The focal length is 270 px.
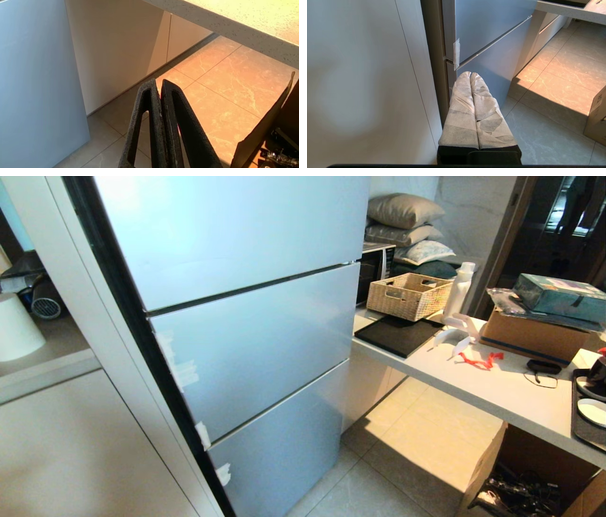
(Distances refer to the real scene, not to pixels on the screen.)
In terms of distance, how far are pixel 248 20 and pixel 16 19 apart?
0.600 meters

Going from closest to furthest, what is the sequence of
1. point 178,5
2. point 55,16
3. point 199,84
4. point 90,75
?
point 178,5 < point 55,16 < point 90,75 < point 199,84

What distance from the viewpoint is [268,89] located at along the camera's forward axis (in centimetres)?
158.1

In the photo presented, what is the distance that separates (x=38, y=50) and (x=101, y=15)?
0.318 meters

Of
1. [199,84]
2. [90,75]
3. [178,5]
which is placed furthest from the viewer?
[199,84]

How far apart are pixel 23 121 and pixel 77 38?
364mm

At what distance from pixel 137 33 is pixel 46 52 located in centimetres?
51.9

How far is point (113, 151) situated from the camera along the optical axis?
1.249m

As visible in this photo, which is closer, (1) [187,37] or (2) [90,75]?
(2) [90,75]

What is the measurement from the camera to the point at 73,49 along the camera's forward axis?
94.1 cm

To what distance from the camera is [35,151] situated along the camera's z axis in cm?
102.5

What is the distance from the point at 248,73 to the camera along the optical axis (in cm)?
168.3

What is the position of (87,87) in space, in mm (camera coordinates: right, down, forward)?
(-278, 16, 1194)

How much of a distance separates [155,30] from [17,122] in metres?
0.795

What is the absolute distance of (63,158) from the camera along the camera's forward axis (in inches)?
46.60

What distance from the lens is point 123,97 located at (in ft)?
4.962

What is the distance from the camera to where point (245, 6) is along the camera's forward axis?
1.822 ft

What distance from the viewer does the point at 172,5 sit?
58.7 cm

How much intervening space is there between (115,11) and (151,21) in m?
0.257

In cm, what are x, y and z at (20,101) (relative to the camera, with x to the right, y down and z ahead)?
(-42.9, 5.7, 86.6)

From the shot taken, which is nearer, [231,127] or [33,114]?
[33,114]

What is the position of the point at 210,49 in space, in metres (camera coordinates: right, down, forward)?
(0.411, -0.232, 1.864)

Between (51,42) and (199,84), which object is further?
(199,84)
